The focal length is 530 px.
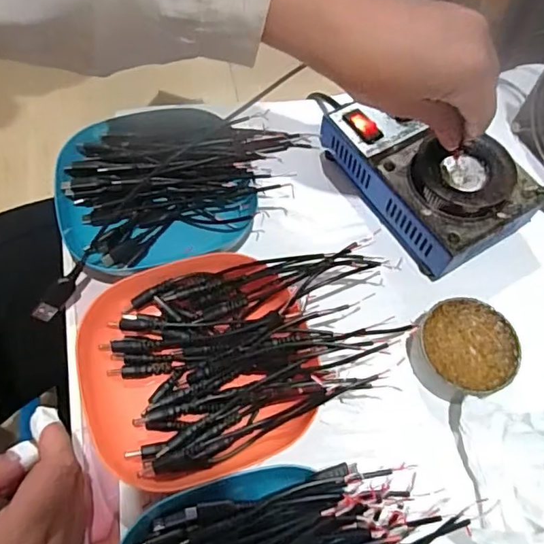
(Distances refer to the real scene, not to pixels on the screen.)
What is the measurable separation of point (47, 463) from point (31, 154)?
0.975 metres

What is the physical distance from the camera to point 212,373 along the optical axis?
0.335 metres

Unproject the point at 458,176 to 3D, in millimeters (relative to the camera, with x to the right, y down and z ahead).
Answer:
(130, -67, 370)

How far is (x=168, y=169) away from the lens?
0.396 m

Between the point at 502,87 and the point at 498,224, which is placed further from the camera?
the point at 502,87

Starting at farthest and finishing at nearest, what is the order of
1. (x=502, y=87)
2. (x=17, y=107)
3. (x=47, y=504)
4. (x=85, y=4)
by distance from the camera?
(x=17, y=107) > (x=502, y=87) > (x=85, y=4) > (x=47, y=504)

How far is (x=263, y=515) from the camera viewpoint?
0.286 metres

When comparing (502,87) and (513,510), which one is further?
(502,87)

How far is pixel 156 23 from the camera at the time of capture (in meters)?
0.289

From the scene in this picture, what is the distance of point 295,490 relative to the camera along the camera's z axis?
289 millimetres

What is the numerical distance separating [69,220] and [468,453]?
0.316 meters

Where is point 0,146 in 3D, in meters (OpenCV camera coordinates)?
(-0.563, -0.260, 1.091)

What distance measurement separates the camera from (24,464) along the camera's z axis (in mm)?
288

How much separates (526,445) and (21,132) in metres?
1.093

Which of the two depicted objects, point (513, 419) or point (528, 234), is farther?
point (528, 234)

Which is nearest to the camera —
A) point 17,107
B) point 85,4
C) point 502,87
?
point 85,4

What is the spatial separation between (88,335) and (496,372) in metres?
0.263

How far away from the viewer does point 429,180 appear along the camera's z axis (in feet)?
1.214

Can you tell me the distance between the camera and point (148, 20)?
0.289m

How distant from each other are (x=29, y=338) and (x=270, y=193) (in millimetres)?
255

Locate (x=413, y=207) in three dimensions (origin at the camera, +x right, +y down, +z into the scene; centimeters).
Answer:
(9.9, -4.6, 37.2)

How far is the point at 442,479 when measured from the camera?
32.7 centimetres

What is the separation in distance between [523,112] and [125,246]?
1.134ft
